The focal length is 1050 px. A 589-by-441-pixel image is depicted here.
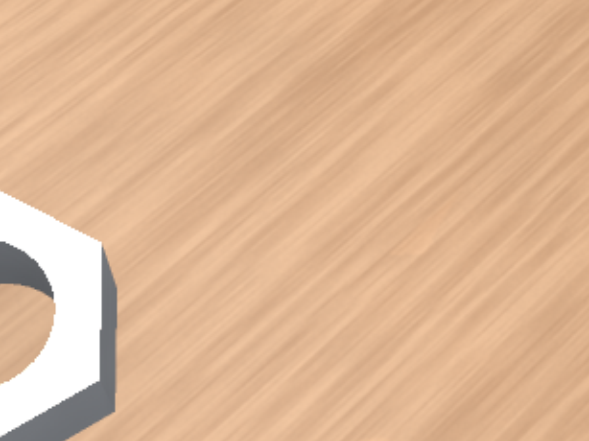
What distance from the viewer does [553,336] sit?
6.07 inches

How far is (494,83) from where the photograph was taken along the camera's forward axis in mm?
172

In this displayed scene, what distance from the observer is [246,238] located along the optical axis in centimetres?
15.9

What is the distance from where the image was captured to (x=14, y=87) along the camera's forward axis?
16.7 centimetres

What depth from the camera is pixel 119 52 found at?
17.1cm
